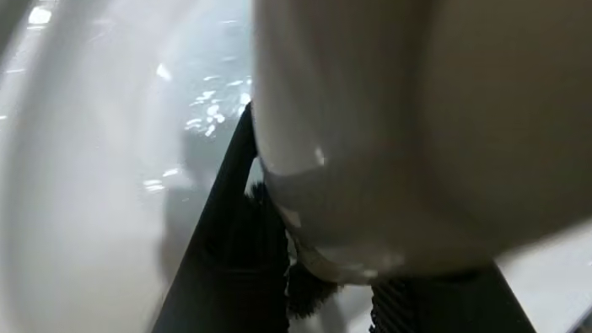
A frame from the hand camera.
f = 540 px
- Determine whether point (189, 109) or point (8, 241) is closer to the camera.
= point (8, 241)
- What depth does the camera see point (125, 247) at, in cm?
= 35.9
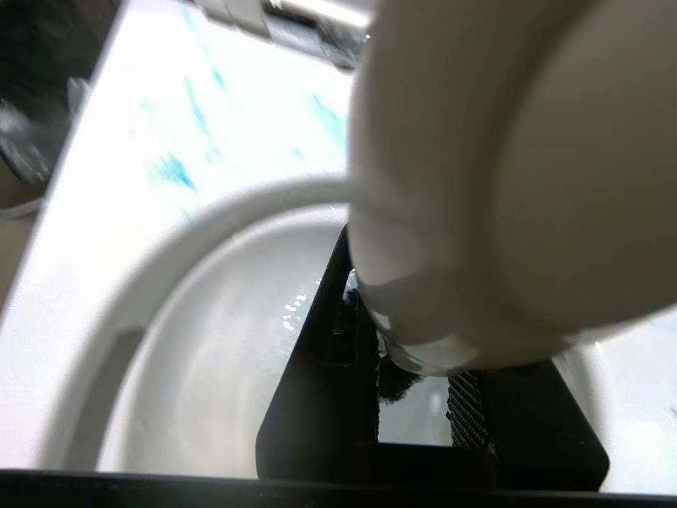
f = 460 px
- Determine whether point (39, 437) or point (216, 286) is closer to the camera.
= point (39, 437)
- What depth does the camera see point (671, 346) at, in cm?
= 22.4
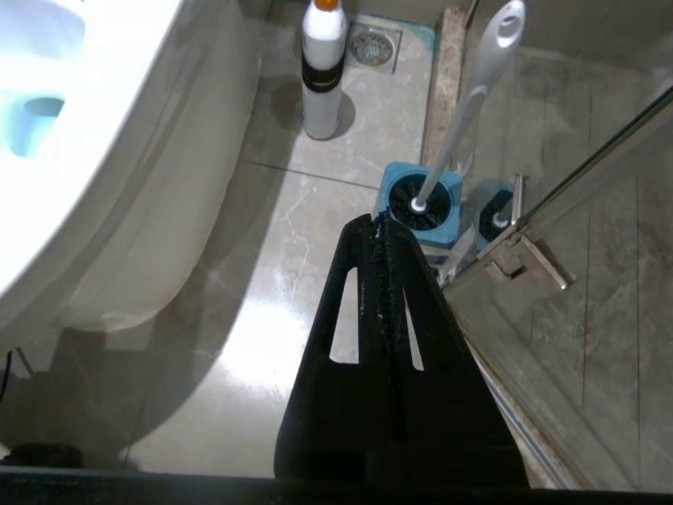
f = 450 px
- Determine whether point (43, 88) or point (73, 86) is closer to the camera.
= point (73, 86)
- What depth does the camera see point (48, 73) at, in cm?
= 49.2
